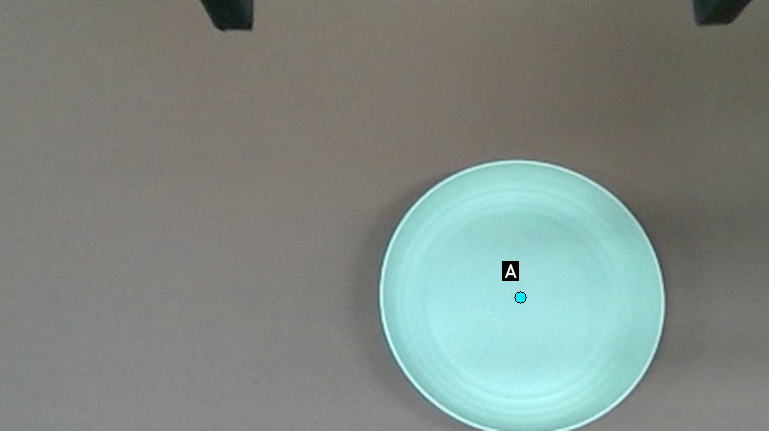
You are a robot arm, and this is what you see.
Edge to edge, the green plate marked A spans two hundred twenty-seven millimetres.
